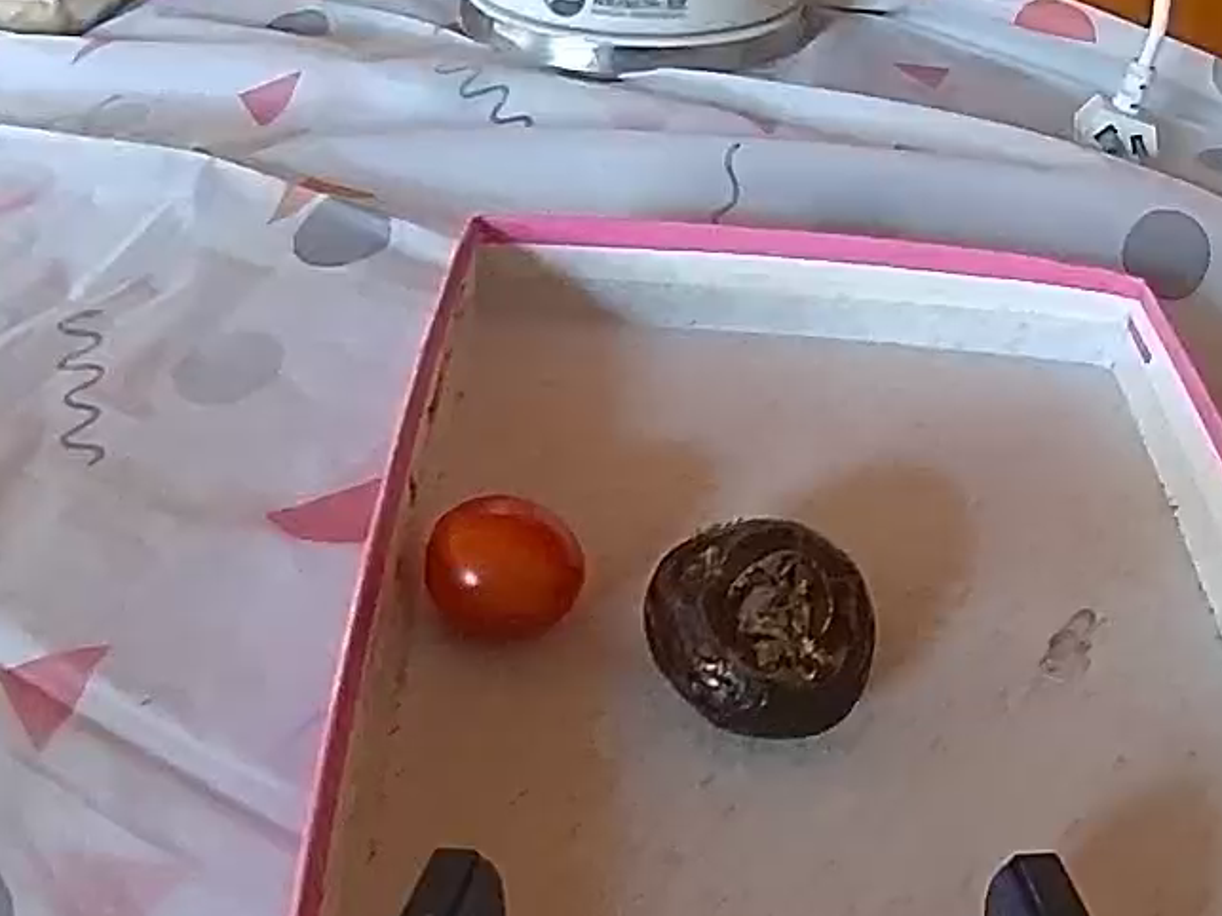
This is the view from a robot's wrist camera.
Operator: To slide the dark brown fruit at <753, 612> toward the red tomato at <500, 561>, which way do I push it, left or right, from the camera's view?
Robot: left
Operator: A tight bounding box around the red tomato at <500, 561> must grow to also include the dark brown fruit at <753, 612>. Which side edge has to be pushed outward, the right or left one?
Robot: right
